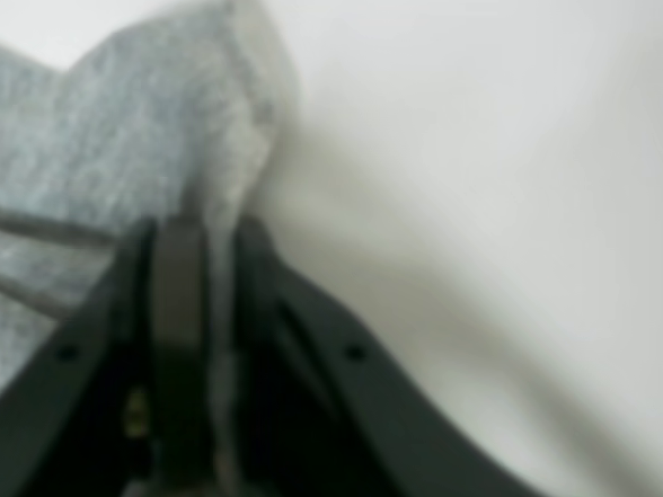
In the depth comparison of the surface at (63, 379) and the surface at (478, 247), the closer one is the surface at (63, 379).
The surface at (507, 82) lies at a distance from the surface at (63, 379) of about four inches.
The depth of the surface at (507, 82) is six inches.
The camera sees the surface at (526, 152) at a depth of six inches.
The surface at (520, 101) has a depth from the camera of six inches.
